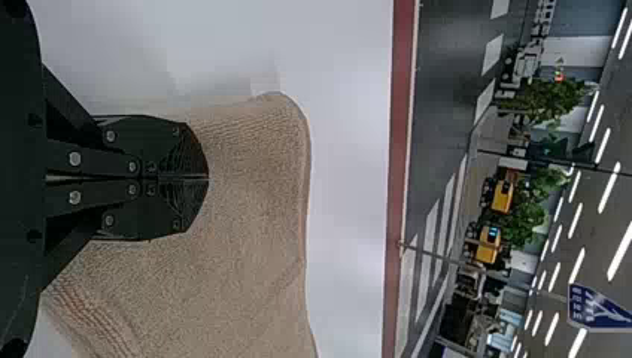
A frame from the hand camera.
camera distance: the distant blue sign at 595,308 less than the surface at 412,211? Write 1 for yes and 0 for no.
1
